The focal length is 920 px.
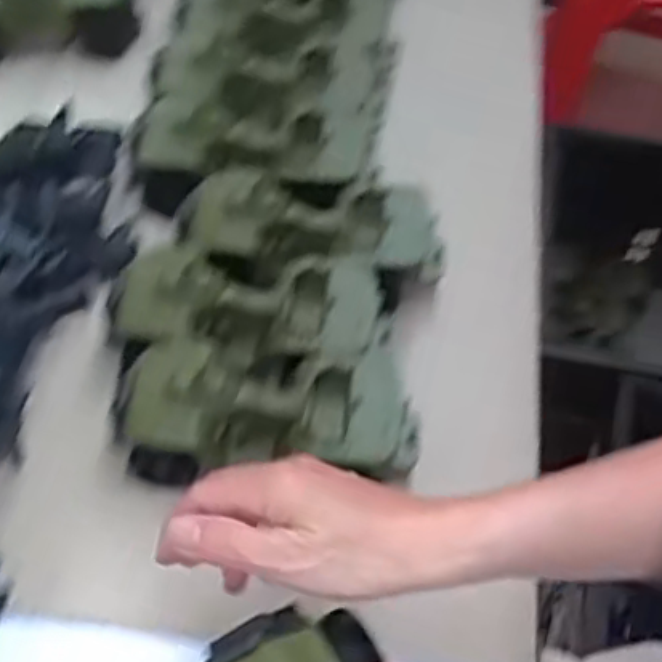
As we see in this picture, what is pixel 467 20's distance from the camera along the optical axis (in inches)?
37.63

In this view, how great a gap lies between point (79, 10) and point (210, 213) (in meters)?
0.282

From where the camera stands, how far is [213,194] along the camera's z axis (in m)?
0.655

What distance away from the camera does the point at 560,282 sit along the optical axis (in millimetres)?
1491

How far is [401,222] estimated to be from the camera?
0.663 metres

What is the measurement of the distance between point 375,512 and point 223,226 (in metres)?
0.308

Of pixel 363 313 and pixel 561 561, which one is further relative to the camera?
pixel 363 313

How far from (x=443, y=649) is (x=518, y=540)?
194 mm

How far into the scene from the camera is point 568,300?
1500mm

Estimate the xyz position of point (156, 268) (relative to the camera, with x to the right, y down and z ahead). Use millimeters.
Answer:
(-115, -41, 603)

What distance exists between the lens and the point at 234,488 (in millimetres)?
413

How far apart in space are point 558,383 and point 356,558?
88.5cm

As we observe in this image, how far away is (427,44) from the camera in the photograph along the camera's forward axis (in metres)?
0.972

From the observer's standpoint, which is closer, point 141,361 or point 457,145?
point 141,361

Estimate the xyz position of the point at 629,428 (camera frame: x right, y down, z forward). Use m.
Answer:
(0.366, 0.121, 1.146)

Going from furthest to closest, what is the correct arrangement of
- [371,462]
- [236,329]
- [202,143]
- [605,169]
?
[605,169]
[202,143]
[236,329]
[371,462]

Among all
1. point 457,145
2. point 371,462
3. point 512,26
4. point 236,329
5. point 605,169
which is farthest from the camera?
point 605,169

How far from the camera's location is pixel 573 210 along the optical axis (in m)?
1.426

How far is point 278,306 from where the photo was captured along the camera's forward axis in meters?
0.621

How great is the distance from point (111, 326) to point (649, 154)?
97.8 centimetres

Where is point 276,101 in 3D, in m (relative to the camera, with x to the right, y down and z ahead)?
(-0.045, -0.186, 0.756)

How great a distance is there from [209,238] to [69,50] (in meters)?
0.310

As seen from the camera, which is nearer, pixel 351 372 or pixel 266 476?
pixel 266 476
